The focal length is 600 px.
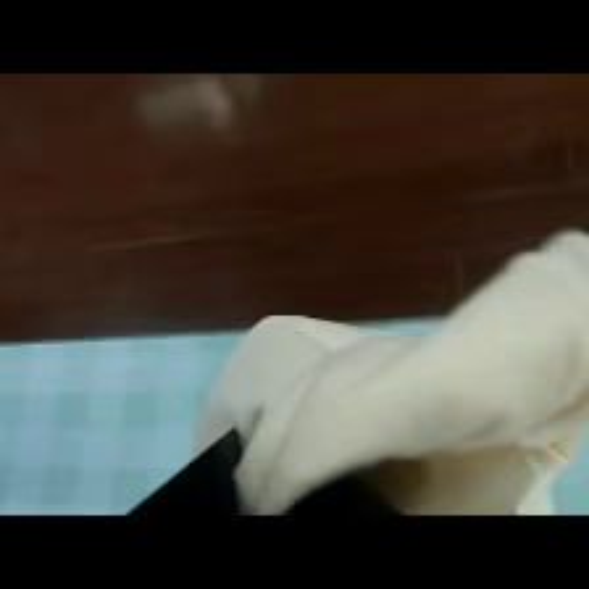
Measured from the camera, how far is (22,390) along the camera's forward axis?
0.670 meters
